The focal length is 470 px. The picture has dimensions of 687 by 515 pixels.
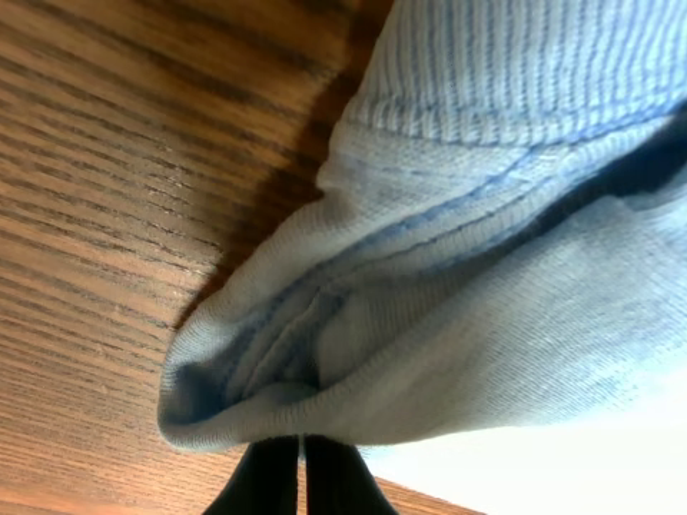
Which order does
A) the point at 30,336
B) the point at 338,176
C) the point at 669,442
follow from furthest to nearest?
the point at 669,442
the point at 30,336
the point at 338,176

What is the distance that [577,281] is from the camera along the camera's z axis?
7.2cm

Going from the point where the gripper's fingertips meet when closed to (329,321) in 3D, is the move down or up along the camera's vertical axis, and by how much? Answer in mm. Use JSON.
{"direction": "up", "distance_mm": 23}

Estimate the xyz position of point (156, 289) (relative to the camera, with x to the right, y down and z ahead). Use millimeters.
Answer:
(-31, 5, 76)

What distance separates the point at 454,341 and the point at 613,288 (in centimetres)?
2.4

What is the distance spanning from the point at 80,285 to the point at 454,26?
0.222 feet

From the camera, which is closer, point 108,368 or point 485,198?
point 485,198

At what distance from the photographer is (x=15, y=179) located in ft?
0.203

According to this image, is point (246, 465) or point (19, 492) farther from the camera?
point (19, 492)

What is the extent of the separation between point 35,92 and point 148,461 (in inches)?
3.63

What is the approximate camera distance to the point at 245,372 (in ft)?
0.280

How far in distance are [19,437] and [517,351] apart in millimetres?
113

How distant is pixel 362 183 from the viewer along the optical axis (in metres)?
0.061

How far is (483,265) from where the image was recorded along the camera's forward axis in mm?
71

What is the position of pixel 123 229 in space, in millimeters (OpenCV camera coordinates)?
(-33, -4, 68)

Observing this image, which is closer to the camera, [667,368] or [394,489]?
[667,368]

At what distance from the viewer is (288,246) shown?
0.068m

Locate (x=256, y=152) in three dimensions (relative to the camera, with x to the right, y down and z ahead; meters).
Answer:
(-0.012, -0.014, 0.061)

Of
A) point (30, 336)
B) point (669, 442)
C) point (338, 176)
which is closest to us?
point (338, 176)

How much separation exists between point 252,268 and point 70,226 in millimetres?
28

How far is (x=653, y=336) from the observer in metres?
0.076

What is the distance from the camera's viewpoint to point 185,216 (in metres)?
0.067

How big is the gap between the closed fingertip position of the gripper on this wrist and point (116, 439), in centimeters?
4.7

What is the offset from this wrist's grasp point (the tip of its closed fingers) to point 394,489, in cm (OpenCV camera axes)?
(2.2, 2.7, 2.8)

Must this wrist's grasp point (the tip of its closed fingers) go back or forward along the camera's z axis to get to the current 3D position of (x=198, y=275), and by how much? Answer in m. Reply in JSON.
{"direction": "back", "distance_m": 0.021}

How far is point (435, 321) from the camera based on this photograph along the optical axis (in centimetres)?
7.4
